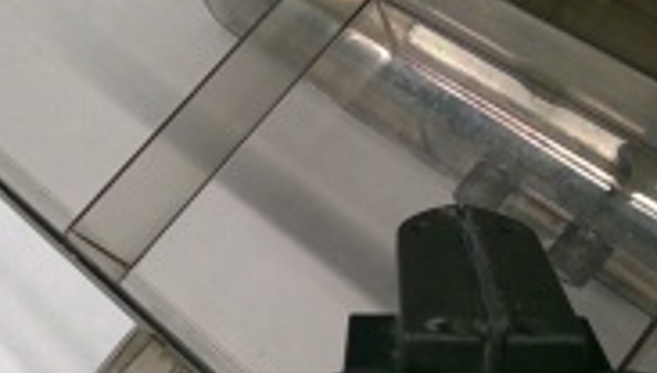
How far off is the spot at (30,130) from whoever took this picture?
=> 0.238 meters
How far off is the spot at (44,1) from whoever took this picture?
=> 0.261 meters
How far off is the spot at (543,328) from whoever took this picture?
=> 0.078 meters
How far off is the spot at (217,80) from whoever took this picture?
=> 0.229 meters
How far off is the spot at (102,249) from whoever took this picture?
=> 0.213 meters
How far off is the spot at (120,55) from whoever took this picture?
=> 0.243 meters
